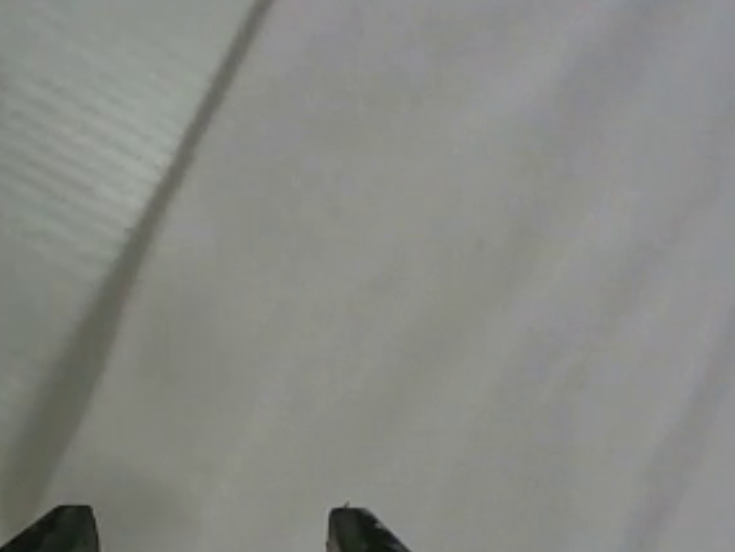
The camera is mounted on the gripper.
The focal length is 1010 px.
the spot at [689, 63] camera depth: 0.248 m.
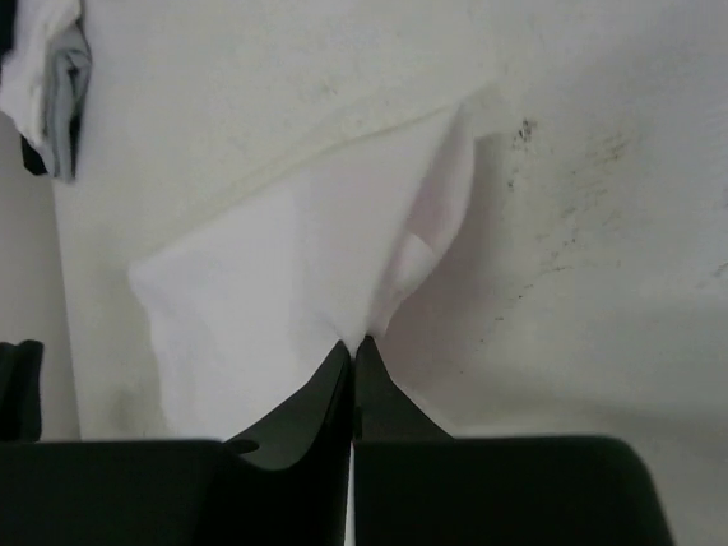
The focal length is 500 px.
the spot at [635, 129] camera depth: 0.146 m.
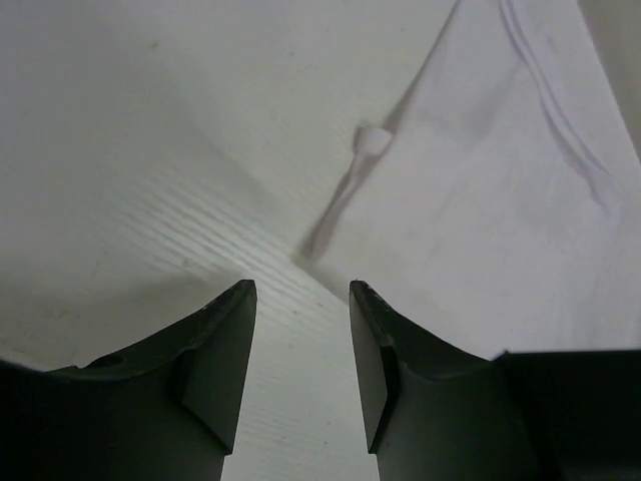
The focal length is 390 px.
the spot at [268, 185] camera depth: 0.184 m.
